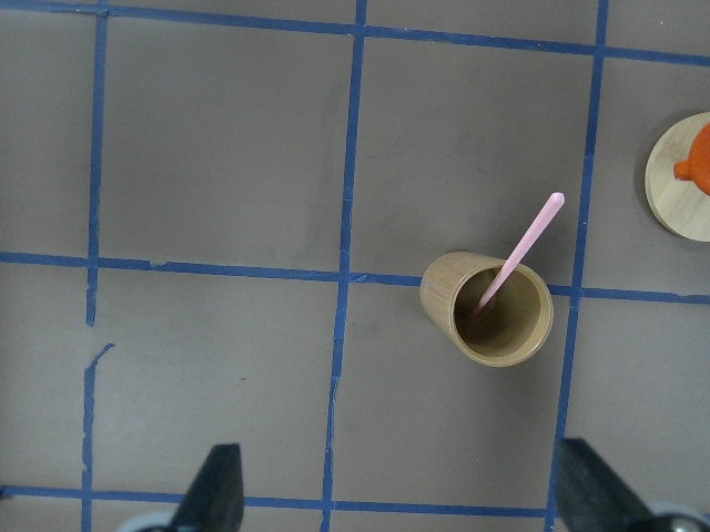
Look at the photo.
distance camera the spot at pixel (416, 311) 0.52 meters.
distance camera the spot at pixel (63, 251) 0.50 meters.
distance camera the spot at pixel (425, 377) 0.53 meters.
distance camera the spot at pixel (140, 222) 0.50 meters.
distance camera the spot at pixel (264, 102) 0.50 meters.
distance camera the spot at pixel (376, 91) 0.50 meters.
